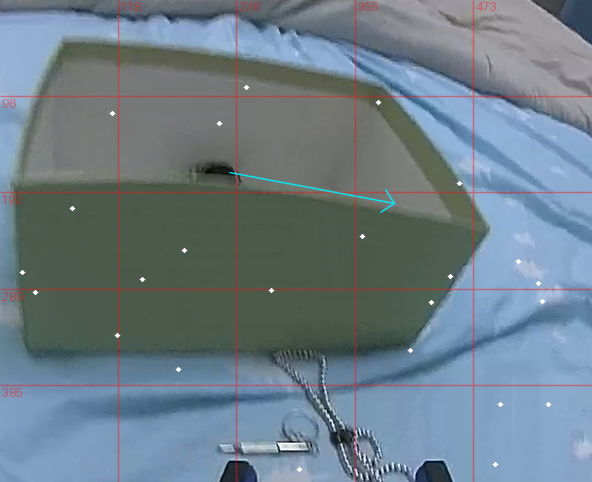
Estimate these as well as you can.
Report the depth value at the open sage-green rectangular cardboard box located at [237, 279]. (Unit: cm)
26.0 cm
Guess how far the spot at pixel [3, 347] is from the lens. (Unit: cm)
24.8 cm
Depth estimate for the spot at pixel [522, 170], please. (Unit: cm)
63.1 cm
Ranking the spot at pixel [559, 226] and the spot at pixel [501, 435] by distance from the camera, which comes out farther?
the spot at pixel [559, 226]
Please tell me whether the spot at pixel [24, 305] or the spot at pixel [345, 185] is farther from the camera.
the spot at pixel [345, 185]
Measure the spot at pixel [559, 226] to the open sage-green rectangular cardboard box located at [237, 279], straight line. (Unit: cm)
44.4 cm
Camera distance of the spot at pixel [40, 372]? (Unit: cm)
24.5 cm
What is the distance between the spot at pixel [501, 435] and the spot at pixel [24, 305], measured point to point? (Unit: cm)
28.4 cm
